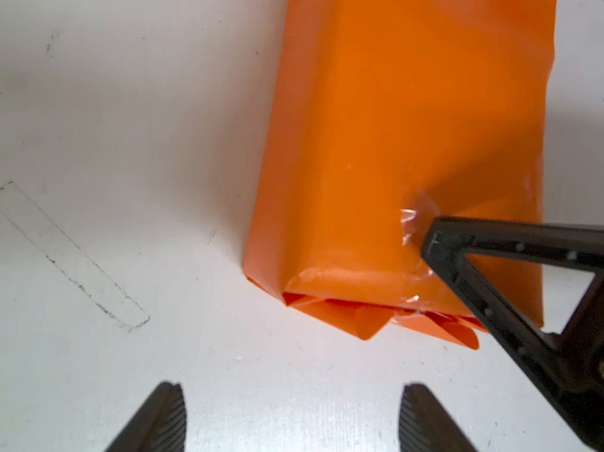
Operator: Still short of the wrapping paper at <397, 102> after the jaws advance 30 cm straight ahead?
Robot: No.
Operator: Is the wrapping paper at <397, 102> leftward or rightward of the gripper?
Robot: Pretty sure it's right.
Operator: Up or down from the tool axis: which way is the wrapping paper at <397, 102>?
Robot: The gripper should go up.
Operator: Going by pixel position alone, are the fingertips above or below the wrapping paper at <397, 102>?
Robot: In the image, the fingertips are below the wrapping paper at <397, 102>.
